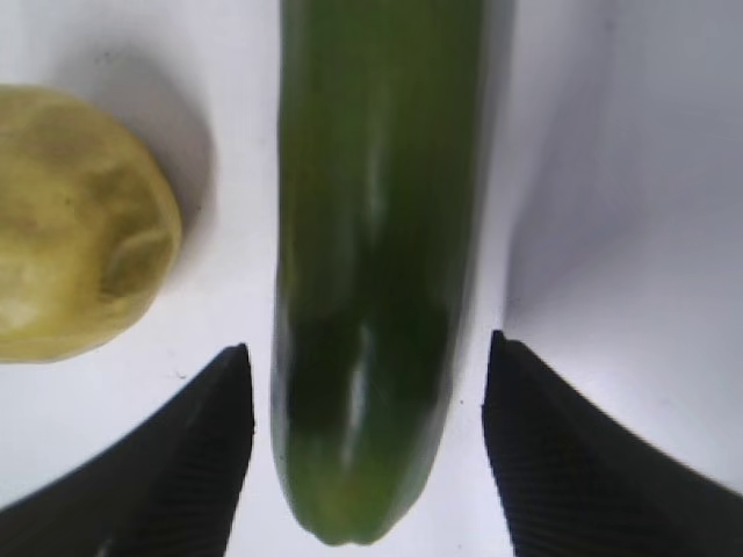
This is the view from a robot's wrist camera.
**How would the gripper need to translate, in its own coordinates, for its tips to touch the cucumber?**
2 millimetres right; 56 millimetres up; 3 millimetres forward

